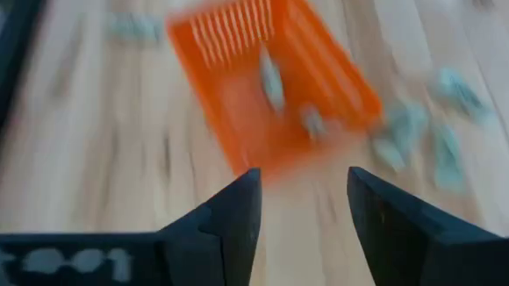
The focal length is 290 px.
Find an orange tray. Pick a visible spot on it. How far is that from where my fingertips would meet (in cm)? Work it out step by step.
Where the fingertips would meet: pixel (308, 181), depth: about 11.0 cm
Orange tray: pixel (261, 17), depth: about 26.3 cm
Ahead = object depth - fingertip depth = 26.3 - 11.0 = 15.3 cm
Right of the fingertips: about -3.0 cm
Down from the fingertips: about -12.5 cm
Total distance = sqrt(ahead^2 + right^2 + down^2) = sqrt(15.3^2 + (-3.0)^2 + (-12.5)^2) = 20.0 cm
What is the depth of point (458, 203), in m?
0.23
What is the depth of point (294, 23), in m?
0.26
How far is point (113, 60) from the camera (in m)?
0.28
